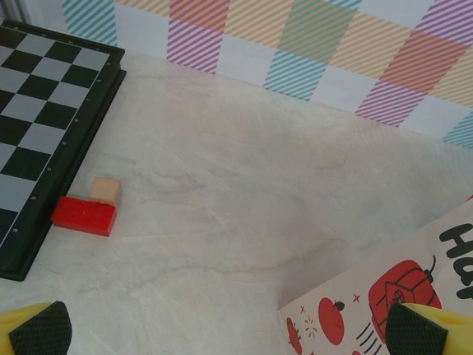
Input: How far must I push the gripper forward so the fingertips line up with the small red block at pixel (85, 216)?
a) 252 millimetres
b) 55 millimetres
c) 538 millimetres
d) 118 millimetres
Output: a
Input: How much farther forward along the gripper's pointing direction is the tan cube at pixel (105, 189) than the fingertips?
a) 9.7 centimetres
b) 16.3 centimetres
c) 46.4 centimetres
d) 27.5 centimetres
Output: d
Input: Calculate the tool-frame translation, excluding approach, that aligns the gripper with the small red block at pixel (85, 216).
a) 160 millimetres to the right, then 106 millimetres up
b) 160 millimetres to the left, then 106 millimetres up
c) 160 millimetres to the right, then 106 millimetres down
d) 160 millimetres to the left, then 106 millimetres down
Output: d
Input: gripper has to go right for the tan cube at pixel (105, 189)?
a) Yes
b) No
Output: b
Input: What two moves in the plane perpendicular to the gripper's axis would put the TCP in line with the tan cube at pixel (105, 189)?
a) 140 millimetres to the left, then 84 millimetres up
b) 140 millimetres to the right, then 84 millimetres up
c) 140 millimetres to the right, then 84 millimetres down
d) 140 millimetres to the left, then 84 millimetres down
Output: d
